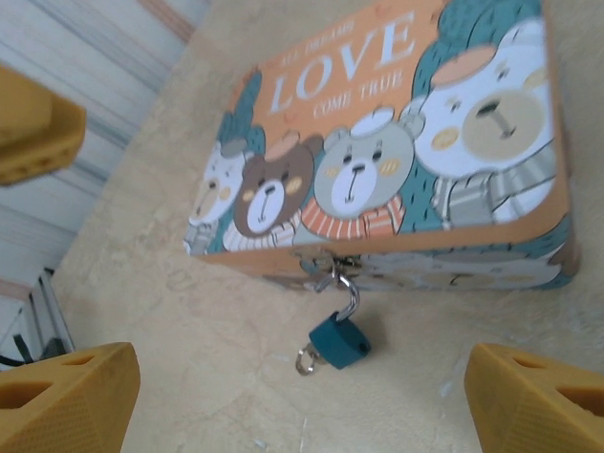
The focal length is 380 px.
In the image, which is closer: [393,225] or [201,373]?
[393,225]

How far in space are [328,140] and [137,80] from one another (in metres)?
0.60

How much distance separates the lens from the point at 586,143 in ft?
0.54

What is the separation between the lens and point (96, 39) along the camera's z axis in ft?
1.93

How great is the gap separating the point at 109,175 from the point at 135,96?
144 millimetres

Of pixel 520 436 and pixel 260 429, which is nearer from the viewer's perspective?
pixel 520 436

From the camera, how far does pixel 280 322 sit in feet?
0.78

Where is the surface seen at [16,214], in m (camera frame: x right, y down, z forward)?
(-0.446, -0.019, 0.580)

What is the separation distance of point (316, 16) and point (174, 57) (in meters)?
0.40

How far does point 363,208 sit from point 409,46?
74mm

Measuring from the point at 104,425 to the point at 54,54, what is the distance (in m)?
0.66

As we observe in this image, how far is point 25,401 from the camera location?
74 millimetres

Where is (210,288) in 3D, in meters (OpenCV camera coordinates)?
(-0.073, 0.049, 0.299)

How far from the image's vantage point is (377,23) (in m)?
0.17

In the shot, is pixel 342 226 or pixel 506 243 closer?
pixel 506 243

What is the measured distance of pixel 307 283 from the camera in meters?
0.21

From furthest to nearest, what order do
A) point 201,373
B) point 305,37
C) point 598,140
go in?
point 305,37 → point 201,373 → point 598,140

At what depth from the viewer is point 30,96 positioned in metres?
0.13

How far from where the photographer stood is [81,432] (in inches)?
2.88

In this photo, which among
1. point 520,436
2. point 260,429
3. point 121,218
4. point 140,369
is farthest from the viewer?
point 121,218

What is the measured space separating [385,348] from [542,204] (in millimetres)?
111

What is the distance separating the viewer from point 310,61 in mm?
198

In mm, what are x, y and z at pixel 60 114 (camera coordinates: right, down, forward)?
(-101, -47, 156)
